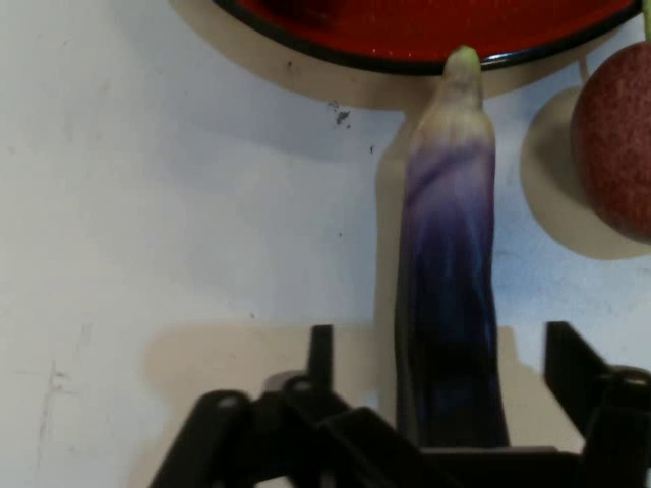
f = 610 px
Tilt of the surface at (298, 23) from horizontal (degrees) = 45
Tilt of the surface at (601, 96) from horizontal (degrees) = 57
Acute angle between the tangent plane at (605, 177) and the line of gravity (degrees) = 29
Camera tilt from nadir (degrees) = 9
